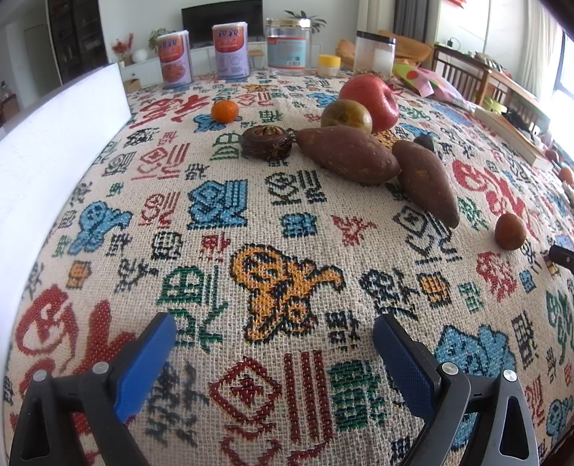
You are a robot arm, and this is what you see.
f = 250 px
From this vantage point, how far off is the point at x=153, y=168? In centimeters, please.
Depth: 19.6 centimeters.

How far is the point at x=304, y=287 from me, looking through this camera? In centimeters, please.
About 12.5 centimeters from the camera.

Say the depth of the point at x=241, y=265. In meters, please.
0.132 meters.

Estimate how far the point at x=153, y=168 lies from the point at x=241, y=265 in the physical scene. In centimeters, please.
Around 13.9 centimeters.

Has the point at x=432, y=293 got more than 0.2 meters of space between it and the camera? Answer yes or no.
no

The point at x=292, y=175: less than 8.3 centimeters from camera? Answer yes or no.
no

